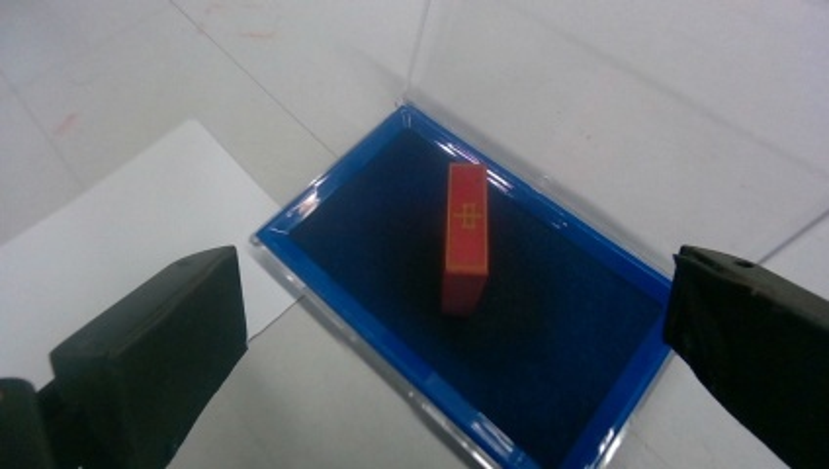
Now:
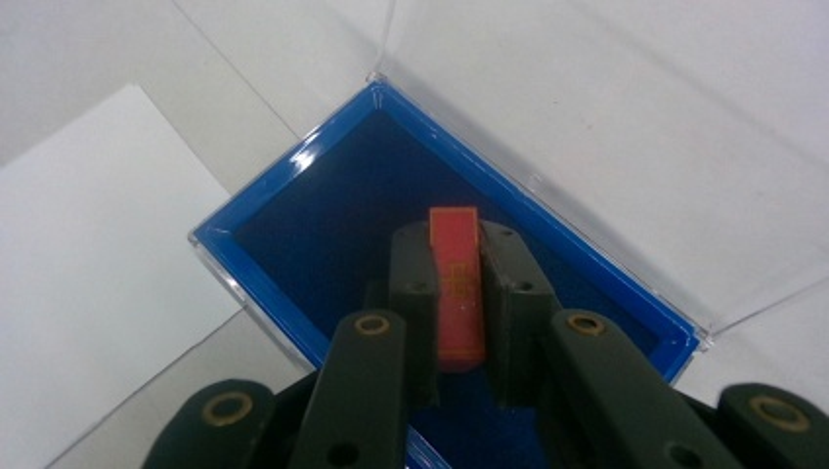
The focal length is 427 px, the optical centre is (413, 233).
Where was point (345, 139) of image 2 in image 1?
[380, 154]
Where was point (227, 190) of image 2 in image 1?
[279, 204]
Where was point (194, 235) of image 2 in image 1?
[256, 236]
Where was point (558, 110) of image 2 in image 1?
[561, 124]
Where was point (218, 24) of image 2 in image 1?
[263, 67]
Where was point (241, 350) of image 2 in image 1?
[296, 337]
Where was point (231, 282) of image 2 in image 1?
[288, 276]
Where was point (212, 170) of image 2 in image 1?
[264, 188]
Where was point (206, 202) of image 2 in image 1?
[260, 214]
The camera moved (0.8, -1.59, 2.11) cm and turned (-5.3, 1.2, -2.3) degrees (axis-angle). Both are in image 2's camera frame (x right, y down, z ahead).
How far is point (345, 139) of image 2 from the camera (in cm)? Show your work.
Match in image 1: (380, 154)
Lens distortion: small
With the camera's turn undone = (380, 154) rotated by (5.3, -1.2, 2.3) degrees = (374, 111)
Disparity in x = 374 - 345 = 29 px
Pixels from centre = 374 - 413 = -39 px
Depth = (focal length * move right - pixels from centre * move ahead) / disparity = (427 * 0.8 - (-39) * 2.11) / 29 = (341.6 - (-82.29)) / 29 = 423.89 / 29 = 14.6 cm
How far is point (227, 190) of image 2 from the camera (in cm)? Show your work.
Match in image 1: (279, 204)
Lens distortion: small
With the camera's turn undone = (279, 204) rotated by (5.3, -1.2, 2.3) degrees = (270, 158)
Disparity in x = 270 - 227 = 43 px
Pixels from centre = 270 - 413 = -143 px
Depth = (focal length * move right - pixels from centre * move ahead) / disparity = (427 * 0.8 - (-143) * 2.11) / 43 = (341.6 - (-301.73)) / 43 = 643.33 / 43 = 15.0 cm
